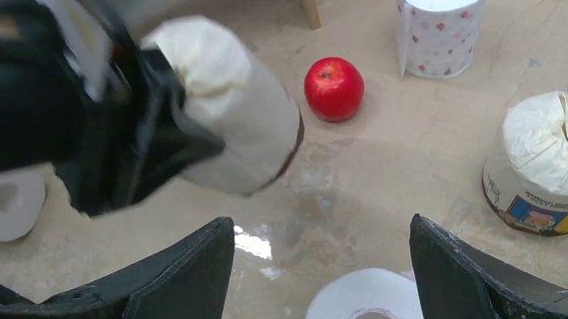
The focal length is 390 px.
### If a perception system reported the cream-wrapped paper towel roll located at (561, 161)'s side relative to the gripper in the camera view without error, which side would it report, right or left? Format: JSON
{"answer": "right"}

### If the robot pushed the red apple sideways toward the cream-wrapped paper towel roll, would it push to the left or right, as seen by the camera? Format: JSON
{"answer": "right"}

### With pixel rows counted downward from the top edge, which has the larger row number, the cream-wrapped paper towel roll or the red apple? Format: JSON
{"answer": "the cream-wrapped paper towel roll"}

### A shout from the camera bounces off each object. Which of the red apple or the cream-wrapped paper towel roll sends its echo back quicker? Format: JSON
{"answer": "the cream-wrapped paper towel roll"}

